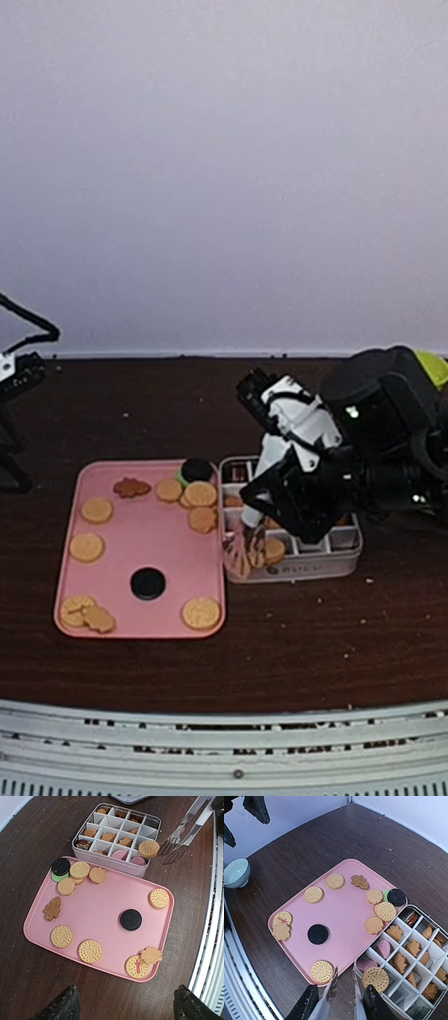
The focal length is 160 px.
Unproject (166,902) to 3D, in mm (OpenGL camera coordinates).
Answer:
(122, 14, -341)

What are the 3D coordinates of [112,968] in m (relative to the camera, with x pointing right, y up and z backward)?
(-0.001, -0.124, -0.305)

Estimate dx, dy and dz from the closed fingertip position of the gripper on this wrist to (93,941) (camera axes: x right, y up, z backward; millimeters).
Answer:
(-47, -12, -222)

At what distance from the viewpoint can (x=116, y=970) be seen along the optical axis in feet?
1.000

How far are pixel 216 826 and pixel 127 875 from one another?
17.42 inches

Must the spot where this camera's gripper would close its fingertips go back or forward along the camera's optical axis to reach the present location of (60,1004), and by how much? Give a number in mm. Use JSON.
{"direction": "back", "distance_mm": 22}

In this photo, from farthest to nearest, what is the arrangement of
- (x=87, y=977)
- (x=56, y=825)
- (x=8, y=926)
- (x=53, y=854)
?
(x=56, y=825) > (x=53, y=854) > (x=8, y=926) > (x=87, y=977)

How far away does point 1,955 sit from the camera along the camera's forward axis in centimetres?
30.8

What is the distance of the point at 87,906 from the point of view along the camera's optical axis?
344mm

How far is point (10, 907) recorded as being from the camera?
0.343 metres

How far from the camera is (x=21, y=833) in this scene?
0.416 m

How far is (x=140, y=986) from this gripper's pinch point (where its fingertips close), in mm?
240

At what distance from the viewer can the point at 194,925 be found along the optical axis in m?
0.340

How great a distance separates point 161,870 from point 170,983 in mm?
273

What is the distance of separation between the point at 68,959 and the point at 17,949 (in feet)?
0.423

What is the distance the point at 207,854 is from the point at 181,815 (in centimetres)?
17.9

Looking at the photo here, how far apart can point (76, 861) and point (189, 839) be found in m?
0.263

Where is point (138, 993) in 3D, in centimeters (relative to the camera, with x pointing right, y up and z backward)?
(5.2, -17.9, -29.4)

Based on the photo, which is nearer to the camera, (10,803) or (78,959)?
(78,959)

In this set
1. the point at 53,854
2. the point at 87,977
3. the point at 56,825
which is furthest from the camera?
the point at 56,825

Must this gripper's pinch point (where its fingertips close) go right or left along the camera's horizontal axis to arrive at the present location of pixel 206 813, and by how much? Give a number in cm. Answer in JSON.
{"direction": "right", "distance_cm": 11.8}

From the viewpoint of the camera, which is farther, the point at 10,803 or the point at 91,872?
the point at 10,803

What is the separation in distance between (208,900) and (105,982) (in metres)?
0.327

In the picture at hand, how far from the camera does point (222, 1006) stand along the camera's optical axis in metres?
0.274

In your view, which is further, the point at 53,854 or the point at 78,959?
the point at 53,854

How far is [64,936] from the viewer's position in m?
0.315

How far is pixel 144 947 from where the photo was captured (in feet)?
1.050
